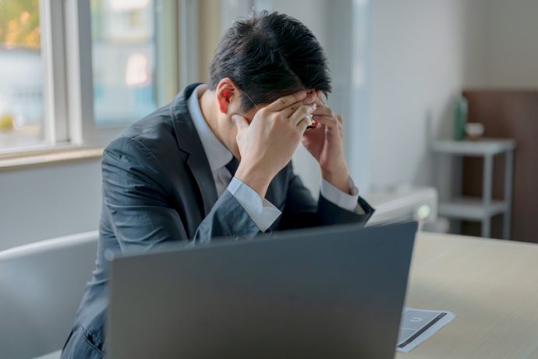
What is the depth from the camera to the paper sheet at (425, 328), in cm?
175.3
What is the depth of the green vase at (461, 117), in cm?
448.4
